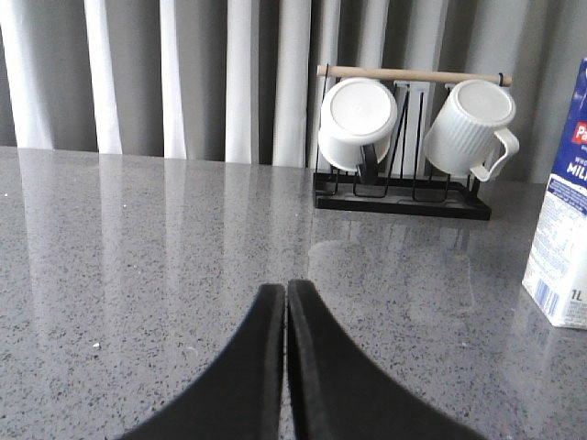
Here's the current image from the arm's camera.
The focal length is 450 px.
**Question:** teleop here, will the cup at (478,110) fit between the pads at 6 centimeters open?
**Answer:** no

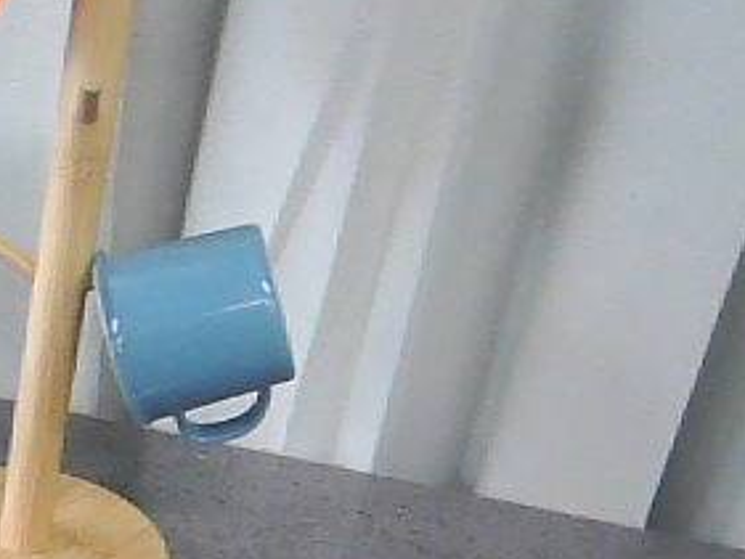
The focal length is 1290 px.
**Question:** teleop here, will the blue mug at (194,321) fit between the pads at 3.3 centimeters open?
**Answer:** no

